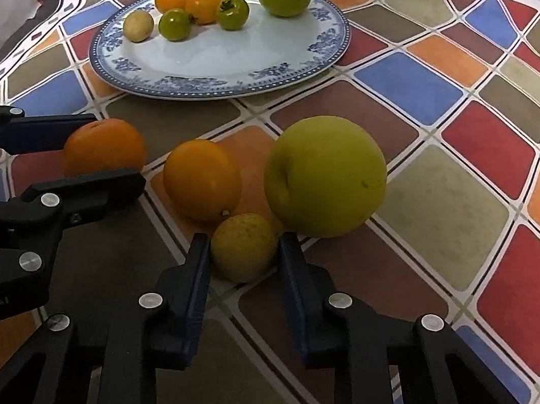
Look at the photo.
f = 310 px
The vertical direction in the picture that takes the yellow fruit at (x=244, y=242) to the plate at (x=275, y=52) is up.
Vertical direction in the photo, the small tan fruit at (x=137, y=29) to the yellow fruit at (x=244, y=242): down.
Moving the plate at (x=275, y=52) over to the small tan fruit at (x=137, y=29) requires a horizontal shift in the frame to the left.
